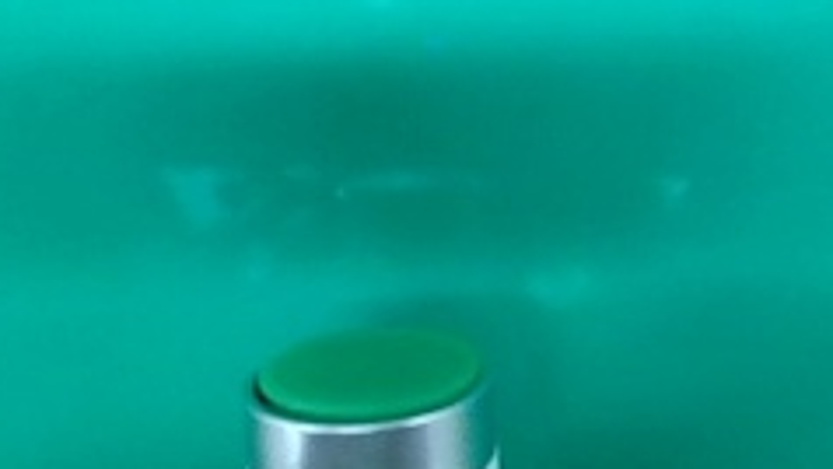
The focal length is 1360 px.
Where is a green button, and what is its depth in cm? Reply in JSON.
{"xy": [365, 372], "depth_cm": 14.9}
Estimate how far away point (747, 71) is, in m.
0.19
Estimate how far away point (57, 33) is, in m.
0.19
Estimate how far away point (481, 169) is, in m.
0.20
